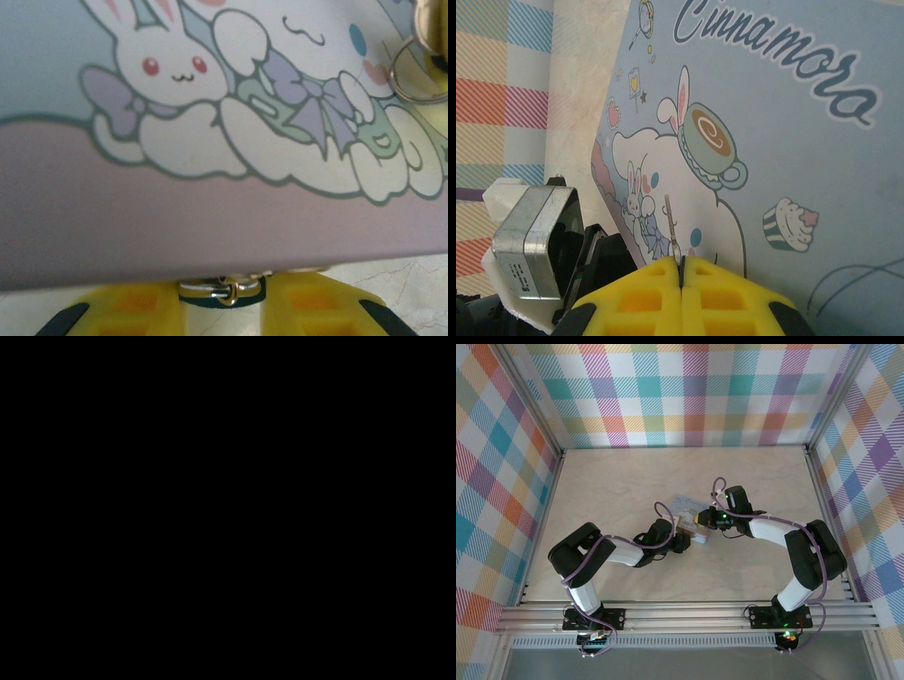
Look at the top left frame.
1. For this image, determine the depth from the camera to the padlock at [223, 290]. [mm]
63
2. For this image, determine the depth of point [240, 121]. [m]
0.036
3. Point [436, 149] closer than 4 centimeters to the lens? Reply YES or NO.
NO
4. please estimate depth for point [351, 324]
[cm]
5.4
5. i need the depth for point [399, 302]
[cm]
15.8
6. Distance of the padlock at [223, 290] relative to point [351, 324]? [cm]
2.7
